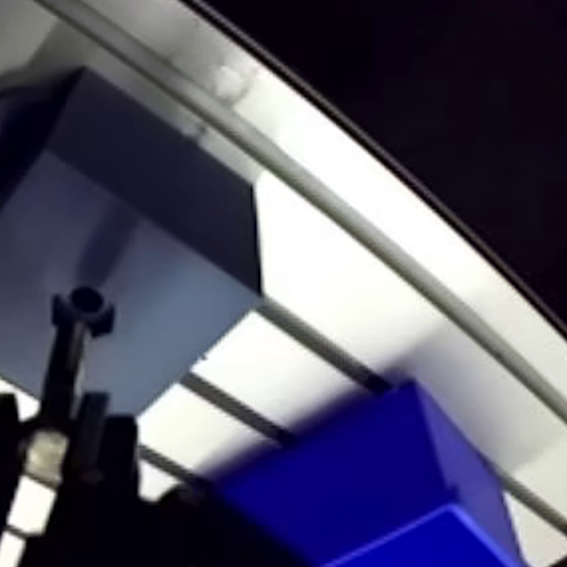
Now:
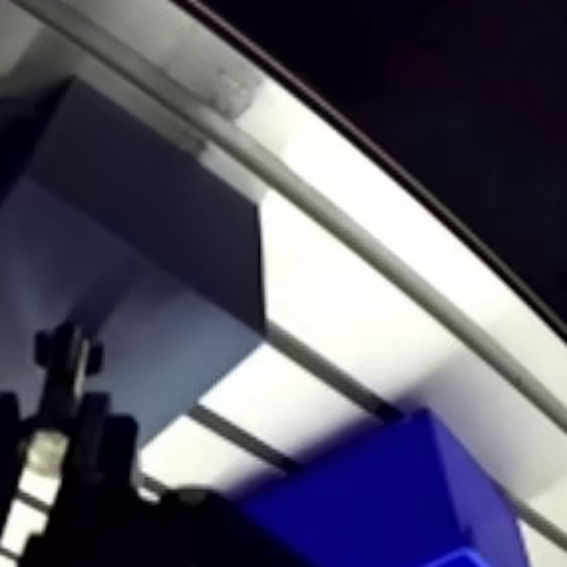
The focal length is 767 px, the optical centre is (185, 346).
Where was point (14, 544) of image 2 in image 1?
[19, 519]
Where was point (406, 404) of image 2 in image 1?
[394, 376]
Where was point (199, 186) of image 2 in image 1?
[200, 167]
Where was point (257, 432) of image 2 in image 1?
[252, 403]
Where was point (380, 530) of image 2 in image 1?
[371, 492]
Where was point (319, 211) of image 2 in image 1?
[310, 192]
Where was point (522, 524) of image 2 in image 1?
[506, 495]
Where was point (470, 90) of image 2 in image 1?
[456, 91]
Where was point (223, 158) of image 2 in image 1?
[222, 141]
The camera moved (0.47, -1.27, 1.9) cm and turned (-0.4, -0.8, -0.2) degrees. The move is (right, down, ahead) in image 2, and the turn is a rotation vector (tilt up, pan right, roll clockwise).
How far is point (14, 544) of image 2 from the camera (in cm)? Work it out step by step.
Same point in image 1: (19, 519)
Lens distortion: too large to triangulate
Depth by eye ≈ 37.7 cm
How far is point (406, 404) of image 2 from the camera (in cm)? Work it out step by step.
Same point in image 1: (394, 376)
Lens distortion: too large to triangulate
Depth by eye ≈ 30.0 cm
